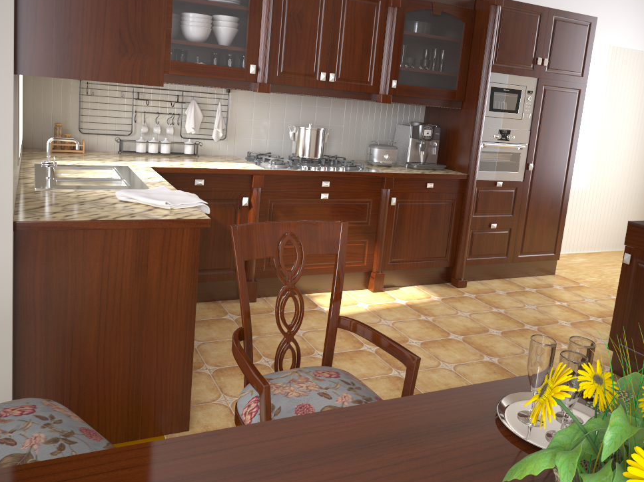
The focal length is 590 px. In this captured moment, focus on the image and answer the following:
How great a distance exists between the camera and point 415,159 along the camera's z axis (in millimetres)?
4157

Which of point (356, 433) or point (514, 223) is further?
point (514, 223)

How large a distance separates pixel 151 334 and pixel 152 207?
0.46 metres

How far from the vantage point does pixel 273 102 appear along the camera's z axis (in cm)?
396

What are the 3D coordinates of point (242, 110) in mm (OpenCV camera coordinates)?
(-532, -874, 3888)

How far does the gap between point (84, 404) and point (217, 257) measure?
58.8 inches

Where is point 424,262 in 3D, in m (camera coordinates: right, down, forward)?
(0.72, 0.15, 4.15)

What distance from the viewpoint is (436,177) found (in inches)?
156

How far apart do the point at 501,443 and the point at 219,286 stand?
273 centimetres

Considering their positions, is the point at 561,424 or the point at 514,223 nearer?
the point at 561,424

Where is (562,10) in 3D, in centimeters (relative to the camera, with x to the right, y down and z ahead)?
(174, -166, 412)

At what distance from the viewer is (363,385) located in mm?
1492

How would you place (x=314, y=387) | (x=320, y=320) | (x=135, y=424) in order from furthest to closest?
(x=320, y=320), (x=135, y=424), (x=314, y=387)

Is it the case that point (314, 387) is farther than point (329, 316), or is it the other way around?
point (329, 316)

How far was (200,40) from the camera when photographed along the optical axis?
3.21 m

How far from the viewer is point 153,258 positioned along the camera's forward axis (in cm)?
203

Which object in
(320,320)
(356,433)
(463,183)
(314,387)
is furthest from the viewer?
(463,183)

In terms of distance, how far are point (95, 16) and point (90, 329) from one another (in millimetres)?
1014

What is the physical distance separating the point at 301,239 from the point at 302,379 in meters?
0.36

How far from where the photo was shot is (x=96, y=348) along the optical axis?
2026mm

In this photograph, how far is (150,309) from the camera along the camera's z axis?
6.79ft

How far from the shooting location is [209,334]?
310 centimetres

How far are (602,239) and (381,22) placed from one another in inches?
137
